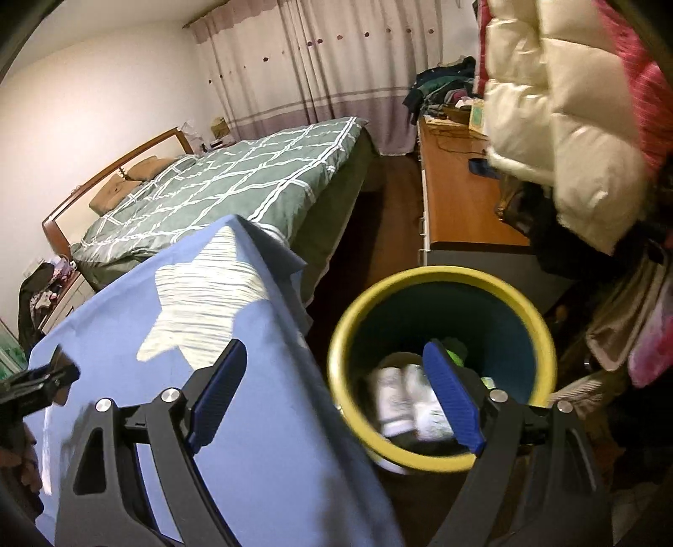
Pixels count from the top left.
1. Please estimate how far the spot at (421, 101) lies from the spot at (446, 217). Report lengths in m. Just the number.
1.638
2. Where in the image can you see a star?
(201, 294)
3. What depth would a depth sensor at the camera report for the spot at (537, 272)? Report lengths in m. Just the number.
0.466
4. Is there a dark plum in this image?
No.
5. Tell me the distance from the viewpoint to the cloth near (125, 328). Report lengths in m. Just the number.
0.264
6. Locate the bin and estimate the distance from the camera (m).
(340, 332), 0.261m
